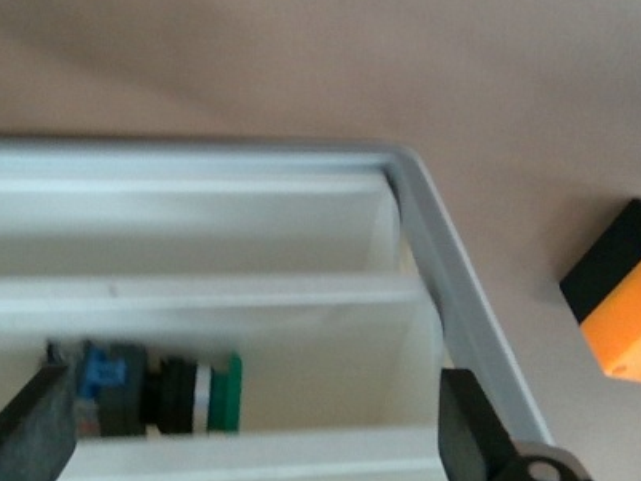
Q: How far to the side of the end effector does the green-capped button at x=173, y=393 lie? Answer in metres.
A: 0.036 meters to the left
Q: In gripper-forward terms, how far away is the green-capped button at x=173, y=393 from the tips? Answer in metres.
A: about 0.066 meters
